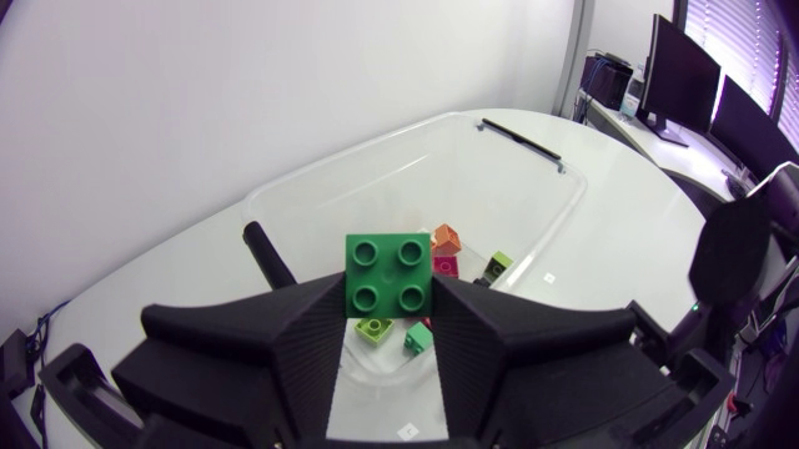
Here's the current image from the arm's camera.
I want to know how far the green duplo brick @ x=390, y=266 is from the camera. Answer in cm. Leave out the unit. 9.9
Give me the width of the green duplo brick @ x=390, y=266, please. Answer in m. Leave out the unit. 0.030
